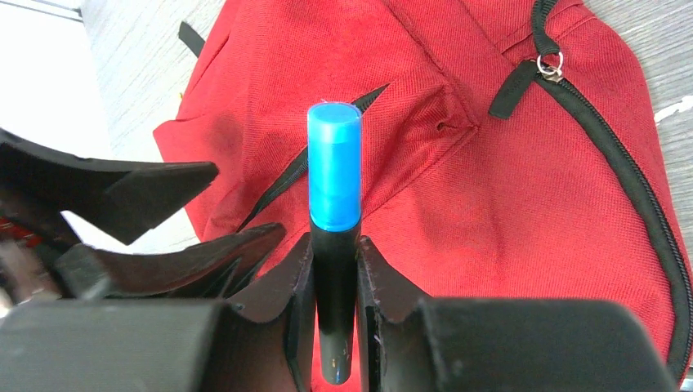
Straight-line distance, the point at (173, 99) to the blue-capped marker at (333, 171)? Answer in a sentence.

It's about 532 millimetres.

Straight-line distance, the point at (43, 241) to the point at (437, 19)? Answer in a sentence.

It's about 205 millimetres.

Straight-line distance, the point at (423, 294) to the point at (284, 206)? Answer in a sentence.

It's about 131 millimetres.

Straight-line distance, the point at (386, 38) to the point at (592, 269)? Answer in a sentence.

It's about 148 millimetres.

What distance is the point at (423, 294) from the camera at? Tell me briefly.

86 millimetres or so.

